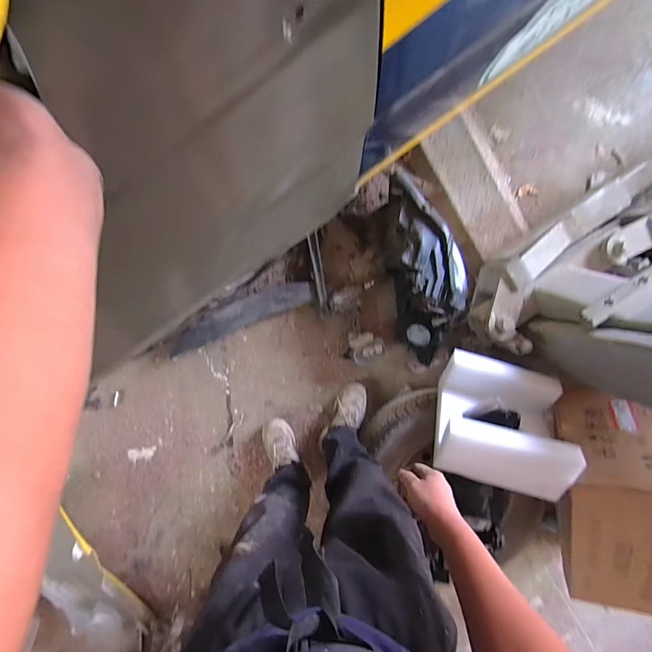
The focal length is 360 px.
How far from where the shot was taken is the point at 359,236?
122.3 centimetres

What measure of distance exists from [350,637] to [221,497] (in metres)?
1.041

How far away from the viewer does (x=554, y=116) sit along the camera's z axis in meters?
1.247

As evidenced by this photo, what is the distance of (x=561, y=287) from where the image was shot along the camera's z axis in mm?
999

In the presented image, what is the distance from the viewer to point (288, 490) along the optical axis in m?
1.040

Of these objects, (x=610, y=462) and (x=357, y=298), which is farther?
(x=357, y=298)

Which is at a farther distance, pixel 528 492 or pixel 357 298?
pixel 357 298

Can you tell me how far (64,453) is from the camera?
7.22 inches

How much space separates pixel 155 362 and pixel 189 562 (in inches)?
30.08

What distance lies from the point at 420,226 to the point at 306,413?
0.733m

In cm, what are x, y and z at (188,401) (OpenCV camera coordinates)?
(-48.4, 26.6, 126.1)

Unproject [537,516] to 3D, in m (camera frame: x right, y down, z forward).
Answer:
(0.649, 0.587, 1.103)

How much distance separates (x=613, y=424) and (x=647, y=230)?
1.972 feet

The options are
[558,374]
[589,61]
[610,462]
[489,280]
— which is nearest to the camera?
[610,462]

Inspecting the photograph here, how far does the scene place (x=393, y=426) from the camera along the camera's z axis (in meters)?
1.079

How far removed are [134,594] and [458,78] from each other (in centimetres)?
184.8

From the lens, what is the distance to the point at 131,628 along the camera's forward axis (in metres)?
1.302

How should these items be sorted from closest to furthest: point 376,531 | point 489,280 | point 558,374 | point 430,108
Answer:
1. point 376,531
2. point 430,108
3. point 558,374
4. point 489,280

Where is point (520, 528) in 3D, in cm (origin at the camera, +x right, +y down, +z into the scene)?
(60.6, 63.0, 111.5)

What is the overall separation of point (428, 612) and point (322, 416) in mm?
782

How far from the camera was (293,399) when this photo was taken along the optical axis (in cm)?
127.8

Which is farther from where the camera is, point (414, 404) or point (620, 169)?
point (620, 169)

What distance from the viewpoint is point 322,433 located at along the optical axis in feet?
4.187
